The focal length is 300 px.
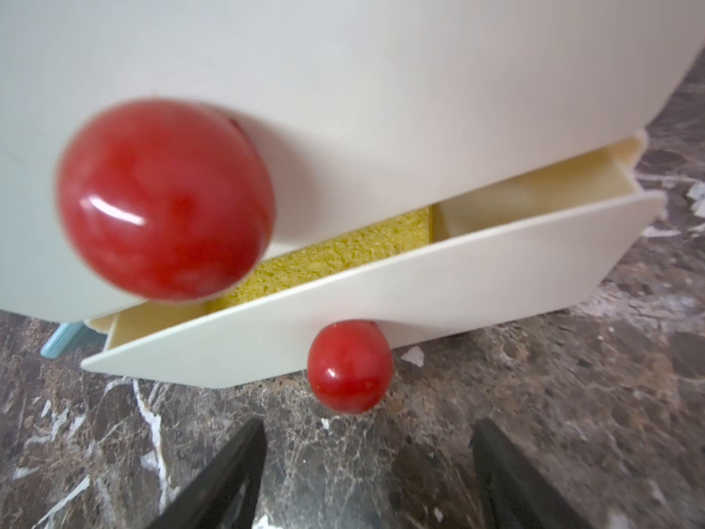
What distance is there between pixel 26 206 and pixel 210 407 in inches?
5.30

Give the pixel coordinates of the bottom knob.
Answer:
(349, 366)

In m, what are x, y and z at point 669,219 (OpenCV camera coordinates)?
(0.139, -0.018, 0.123)

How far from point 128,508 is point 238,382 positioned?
0.093m

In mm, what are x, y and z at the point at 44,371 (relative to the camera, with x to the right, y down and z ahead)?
(-236, 77, 238)

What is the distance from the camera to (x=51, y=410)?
216 mm

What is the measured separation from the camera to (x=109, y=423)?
0.193 meters

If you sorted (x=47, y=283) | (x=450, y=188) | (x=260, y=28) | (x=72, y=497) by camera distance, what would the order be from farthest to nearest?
(x=72, y=497), (x=47, y=283), (x=450, y=188), (x=260, y=28)

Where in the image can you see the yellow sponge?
(335, 256)

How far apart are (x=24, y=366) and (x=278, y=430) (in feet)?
0.814

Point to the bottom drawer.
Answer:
(403, 311)

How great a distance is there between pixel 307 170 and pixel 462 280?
52 millimetres

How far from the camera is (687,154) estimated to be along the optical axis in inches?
5.17

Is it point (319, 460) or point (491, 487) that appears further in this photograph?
point (319, 460)

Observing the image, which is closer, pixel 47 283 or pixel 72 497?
pixel 47 283

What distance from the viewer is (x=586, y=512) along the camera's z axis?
0.097m

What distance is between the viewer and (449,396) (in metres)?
0.127

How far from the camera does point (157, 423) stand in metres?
0.178

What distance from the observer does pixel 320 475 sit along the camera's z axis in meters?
0.133

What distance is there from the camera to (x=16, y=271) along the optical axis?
8.2 cm
